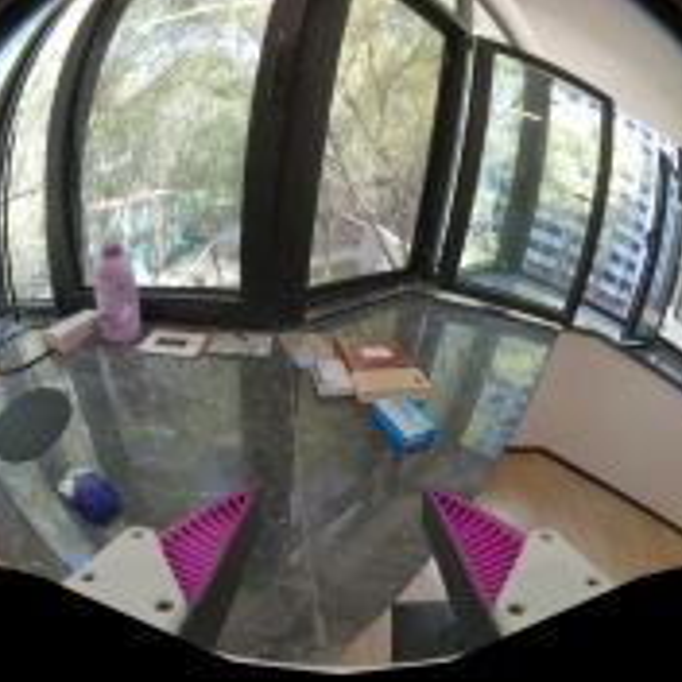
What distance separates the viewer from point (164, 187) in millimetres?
712

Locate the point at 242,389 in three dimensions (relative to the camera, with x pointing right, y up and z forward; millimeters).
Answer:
(-188, -90, 623)

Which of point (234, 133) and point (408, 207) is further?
point (408, 207)

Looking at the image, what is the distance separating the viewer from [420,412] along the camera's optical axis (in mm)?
586

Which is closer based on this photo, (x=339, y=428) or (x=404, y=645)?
(x=339, y=428)

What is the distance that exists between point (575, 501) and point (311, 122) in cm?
210.9

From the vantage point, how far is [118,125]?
0.600 metres

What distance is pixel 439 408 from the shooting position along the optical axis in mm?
649

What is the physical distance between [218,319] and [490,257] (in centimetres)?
104.4

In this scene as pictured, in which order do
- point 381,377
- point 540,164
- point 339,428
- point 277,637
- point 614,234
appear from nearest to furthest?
point 277,637 → point 339,428 → point 381,377 → point 540,164 → point 614,234

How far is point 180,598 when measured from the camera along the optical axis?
0.061 m

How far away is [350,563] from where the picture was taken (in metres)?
0.341

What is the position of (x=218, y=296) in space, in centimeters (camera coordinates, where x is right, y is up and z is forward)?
(-30.0, 11.3, 79.6)

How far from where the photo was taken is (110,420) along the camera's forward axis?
0.479 m

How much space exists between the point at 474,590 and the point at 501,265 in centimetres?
139.1

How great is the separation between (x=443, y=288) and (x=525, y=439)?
3.777 ft

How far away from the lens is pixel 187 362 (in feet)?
2.212

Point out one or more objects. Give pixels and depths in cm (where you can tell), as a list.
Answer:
- white counter (625, 420): 134.9 cm
- grey marble table (277, 439): 51.8 cm
- pink bottle (118, 292): 65.6 cm
- blue box (404, 424): 55.2 cm
- dark round mat (32, 428)
